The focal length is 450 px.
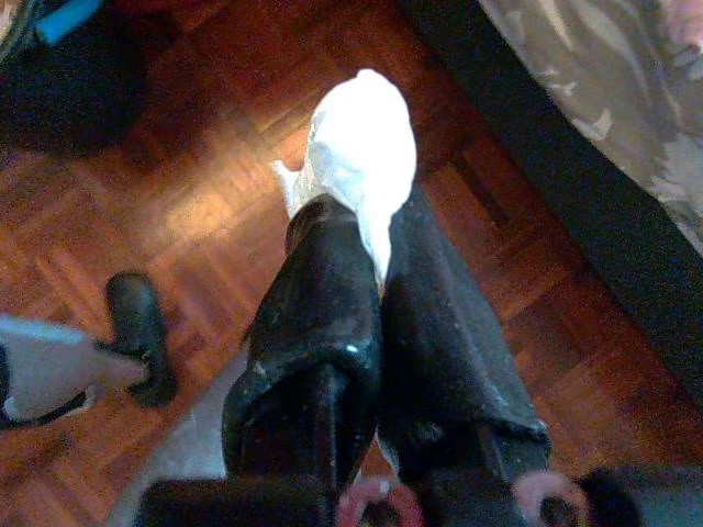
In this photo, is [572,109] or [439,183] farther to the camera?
[439,183]

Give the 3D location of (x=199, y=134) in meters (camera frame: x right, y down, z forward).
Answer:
(-0.215, -0.182, 0.632)

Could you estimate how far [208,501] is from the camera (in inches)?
1.78

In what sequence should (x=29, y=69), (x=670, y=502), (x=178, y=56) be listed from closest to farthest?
(x=670, y=502) < (x=29, y=69) < (x=178, y=56)

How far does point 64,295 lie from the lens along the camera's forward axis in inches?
25.04

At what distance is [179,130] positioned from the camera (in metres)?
0.630

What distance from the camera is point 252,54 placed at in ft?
2.061

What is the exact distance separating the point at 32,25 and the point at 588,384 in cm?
80.9

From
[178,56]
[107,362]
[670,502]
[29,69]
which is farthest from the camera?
[178,56]

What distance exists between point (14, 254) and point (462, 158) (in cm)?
66.6

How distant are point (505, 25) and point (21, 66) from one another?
1.364 ft

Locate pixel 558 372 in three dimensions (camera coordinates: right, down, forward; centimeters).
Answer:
(33.1, 17.7, 68.8)

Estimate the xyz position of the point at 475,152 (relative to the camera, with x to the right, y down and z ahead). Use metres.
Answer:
(0.189, -0.162, 0.654)

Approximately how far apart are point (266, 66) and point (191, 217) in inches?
9.60

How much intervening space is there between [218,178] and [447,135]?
343 millimetres

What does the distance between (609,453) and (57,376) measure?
771mm

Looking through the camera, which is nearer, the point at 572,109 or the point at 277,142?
the point at 572,109

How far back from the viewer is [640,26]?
308mm

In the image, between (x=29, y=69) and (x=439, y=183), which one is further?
(x=439, y=183)

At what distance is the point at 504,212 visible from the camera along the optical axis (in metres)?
0.665

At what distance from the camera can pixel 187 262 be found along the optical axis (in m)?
0.642

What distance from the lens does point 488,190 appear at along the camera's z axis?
2.167 feet

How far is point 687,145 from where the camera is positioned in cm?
34.9
